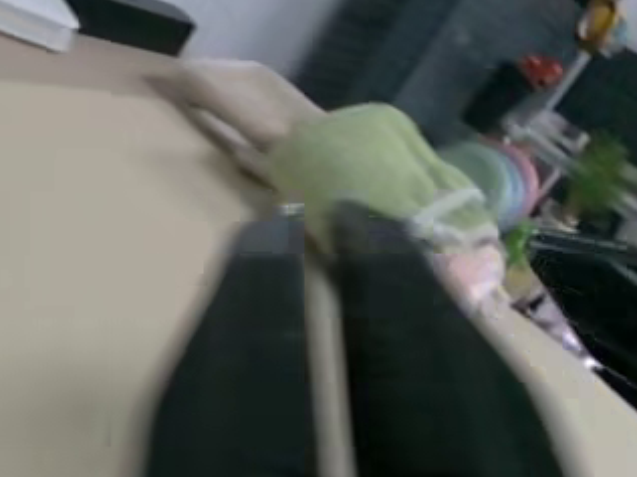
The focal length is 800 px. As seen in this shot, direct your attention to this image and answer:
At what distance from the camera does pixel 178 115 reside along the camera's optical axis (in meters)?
0.621

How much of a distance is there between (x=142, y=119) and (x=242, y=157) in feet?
0.265

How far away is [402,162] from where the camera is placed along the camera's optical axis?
561mm

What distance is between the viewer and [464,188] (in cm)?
58.4

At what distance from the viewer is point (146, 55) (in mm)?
708

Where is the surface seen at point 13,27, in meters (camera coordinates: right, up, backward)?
(-0.221, 0.153, -0.544)

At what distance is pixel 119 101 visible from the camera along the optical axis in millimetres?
573

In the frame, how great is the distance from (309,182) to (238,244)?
446 millimetres

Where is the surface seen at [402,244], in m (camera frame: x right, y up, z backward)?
(0.008, 0.000, -0.084)

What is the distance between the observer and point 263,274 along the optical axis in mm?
80

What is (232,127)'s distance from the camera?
0.612 meters

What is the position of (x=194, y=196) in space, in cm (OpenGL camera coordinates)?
(-8.0, 2.8, -50.8)

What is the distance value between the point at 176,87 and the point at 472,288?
305 millimetres

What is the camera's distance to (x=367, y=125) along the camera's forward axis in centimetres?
56.7

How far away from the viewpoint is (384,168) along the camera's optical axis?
0.544m
